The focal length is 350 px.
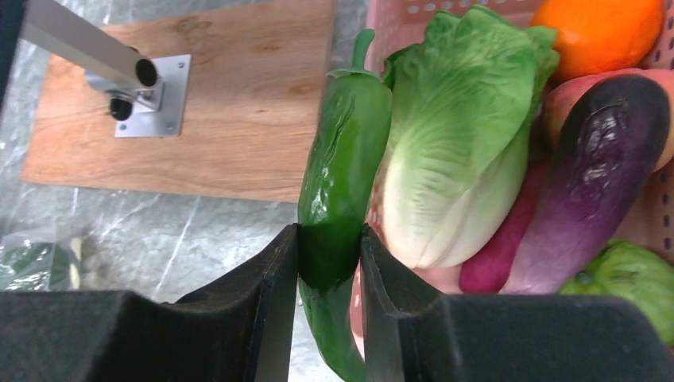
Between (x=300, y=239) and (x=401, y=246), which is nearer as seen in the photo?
(x=300, y=239)

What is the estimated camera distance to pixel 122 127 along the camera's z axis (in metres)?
0.421

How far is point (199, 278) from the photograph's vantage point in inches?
14.44

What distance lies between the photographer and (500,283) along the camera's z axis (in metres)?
0.238

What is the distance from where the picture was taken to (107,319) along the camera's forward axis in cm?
3.2

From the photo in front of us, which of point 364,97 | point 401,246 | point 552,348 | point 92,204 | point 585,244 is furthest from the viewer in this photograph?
point 92,204

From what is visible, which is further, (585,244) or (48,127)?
(48,127)

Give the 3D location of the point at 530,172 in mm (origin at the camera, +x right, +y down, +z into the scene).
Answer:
(129, -12, 237)

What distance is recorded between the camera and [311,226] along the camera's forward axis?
0.132m

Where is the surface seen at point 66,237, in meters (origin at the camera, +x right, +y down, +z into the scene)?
(-0.331, 0.057, 0.407)

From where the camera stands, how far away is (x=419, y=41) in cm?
32.3

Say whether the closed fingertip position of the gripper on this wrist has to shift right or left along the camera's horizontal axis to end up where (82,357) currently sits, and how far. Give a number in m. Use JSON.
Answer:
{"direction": "left", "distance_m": 0.017}

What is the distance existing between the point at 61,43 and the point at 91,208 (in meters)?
0.237

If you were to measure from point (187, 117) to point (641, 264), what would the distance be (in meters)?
0.418

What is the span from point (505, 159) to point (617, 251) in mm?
83

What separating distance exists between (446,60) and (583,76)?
4.27 inches

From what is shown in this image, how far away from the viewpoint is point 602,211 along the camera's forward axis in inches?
6.82

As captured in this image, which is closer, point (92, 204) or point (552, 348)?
point (552, 348)

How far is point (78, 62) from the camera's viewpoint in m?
0.301

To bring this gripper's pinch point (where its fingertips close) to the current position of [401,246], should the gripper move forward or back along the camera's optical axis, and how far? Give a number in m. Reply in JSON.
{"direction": "forward", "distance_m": 0.077}

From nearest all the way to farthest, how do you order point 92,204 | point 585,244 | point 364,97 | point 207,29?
1. point 364,97
2. point 585,244
3. point 207,29
4. point 92,204

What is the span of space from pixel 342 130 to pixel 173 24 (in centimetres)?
41.1

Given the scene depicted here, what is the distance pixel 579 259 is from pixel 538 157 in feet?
0.324

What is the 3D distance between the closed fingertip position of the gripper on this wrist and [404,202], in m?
0.085

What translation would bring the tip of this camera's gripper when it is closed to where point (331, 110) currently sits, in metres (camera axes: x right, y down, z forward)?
(0.001, -0.048, -0.022)

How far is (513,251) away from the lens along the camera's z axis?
0.749ft

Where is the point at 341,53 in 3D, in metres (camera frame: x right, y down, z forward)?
(-0.002, -0.139, 0.353)
